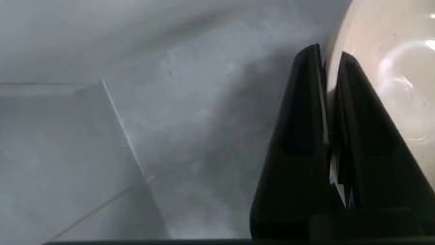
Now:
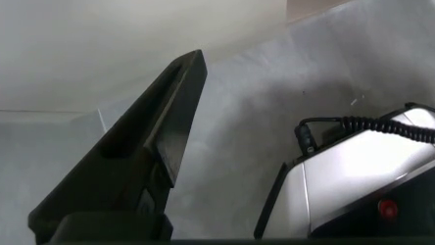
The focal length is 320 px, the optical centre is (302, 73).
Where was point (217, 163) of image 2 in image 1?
[224, 129]
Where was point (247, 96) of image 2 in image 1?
[250, 62]
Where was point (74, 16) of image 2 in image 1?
out of view
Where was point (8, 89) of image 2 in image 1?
[4, 61]
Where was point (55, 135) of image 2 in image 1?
[61, 106]
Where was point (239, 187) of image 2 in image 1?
[247, 152]
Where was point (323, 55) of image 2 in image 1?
[327, 17]
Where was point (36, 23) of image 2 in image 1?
out of view
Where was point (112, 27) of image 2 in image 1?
out of view
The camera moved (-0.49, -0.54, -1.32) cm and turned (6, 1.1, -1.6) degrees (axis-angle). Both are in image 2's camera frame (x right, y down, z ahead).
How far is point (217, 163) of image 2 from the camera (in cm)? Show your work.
Match in image 1: (224, 129)
Lens distortion: small
Without the rotation = (224, 129) rotated by (-6, -1.1, 1.6) degrees = (213, 162)
Disparity in x = 213 - 217 = -4 px, too small to triangulate
Depth: about 69.7 cm
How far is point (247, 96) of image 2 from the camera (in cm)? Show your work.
Match in image 1: (250, 62)
Lens distortion: small
Without the rotation = (250, 62) rotated by (-6, -1.1, 1.6) degrees = (243, 94)
Disparity in x = 243 - 247 = -4 px, too small to triangulate
Depth: about 72.0 cm
